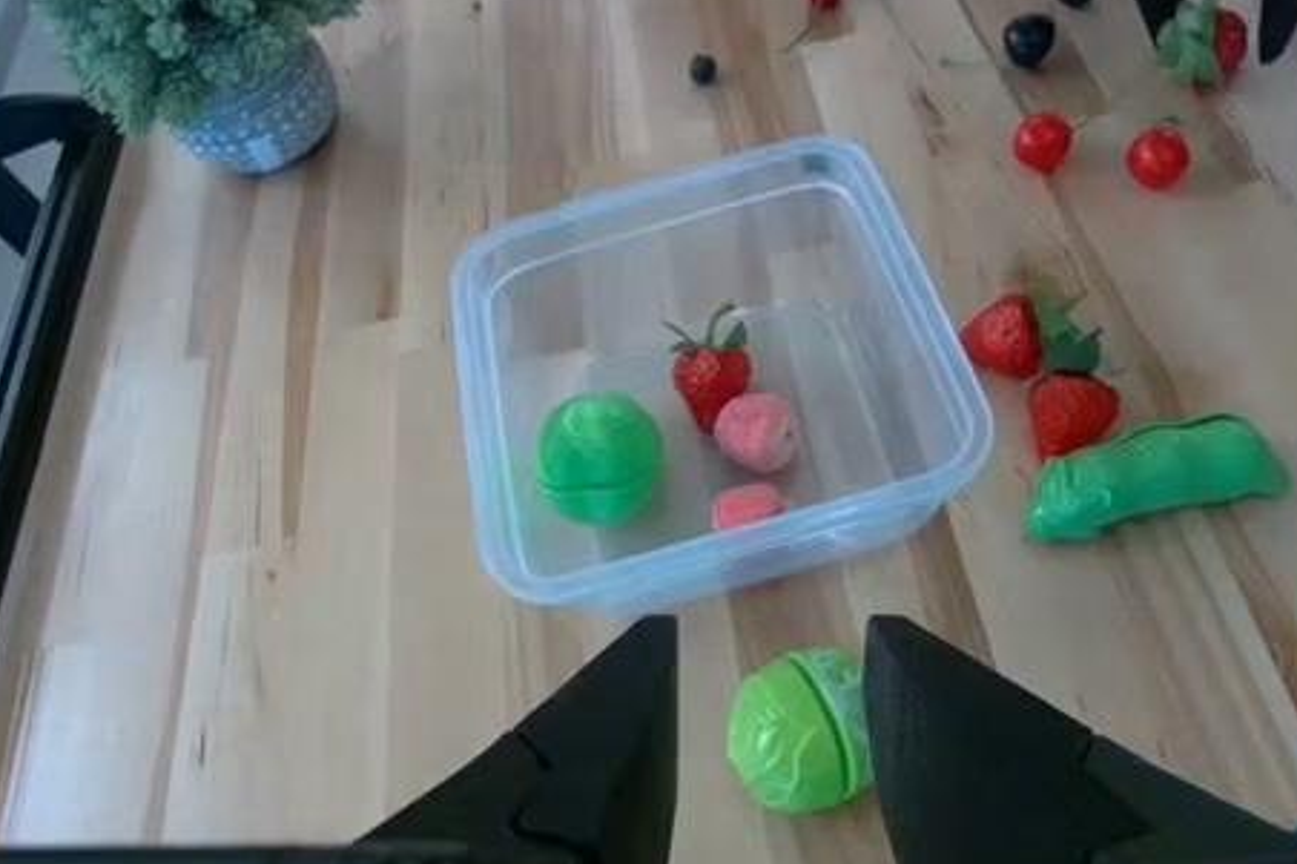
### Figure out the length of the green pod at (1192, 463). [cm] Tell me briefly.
Probably 8.3 cm.

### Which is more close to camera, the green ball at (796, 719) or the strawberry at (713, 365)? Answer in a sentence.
That's the green ball.

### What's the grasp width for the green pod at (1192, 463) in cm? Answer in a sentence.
My estimate is 2.8 cm.

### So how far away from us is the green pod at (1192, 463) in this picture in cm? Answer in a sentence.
The green pod at (1192, 463) sits about 32.1 cm away.

